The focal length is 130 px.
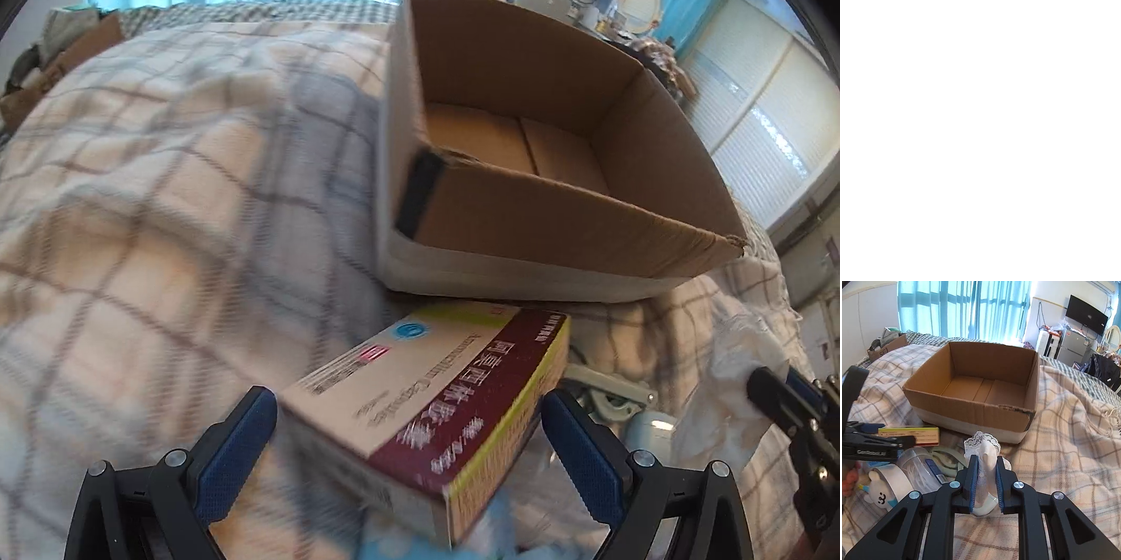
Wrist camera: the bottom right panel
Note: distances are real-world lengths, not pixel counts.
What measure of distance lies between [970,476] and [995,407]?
0.100 metres

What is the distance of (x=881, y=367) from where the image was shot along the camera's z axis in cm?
34.2

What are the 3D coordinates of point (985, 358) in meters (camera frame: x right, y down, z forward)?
(0.008, -0.153, 0.303)

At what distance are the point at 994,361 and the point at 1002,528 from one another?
330 millimetres

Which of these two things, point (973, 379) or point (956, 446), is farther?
point (973, 379)

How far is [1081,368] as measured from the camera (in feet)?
3.281

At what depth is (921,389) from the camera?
0.244 meters

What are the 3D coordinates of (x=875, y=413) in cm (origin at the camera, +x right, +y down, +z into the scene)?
(-23.8, -1.9, 22.6)

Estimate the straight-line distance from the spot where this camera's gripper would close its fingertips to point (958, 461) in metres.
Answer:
0.106

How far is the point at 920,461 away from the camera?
0.170 meters

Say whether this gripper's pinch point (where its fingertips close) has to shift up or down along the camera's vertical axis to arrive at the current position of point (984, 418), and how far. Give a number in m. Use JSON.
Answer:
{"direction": "up", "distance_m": 0.043}

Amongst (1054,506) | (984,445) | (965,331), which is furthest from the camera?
(965,331)

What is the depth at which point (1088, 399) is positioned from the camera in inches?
11.62

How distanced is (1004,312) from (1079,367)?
1504mm

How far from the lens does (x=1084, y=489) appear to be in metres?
0.123

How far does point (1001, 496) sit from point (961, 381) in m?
0.326

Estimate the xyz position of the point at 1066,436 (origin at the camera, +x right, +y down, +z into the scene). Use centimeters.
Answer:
(18.3, 3.3, 24.1)

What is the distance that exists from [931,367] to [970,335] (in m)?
2.273

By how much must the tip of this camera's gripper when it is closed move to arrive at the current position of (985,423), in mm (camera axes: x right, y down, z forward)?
(1, -36, 66)

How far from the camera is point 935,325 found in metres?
1.080

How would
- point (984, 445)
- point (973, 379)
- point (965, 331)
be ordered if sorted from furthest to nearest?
1. point (965, 331)
2. point (973, 379)
3. point (984, 445)

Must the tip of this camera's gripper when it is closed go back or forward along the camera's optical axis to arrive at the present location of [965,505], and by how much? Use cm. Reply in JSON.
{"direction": "back", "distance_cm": 7.0}

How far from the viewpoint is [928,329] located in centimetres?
101.7

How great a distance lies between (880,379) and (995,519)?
1.466 ft

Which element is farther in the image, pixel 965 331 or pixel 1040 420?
pixel 965 331

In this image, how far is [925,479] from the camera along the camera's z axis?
0.161m

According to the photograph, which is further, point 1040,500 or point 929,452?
point 929,452
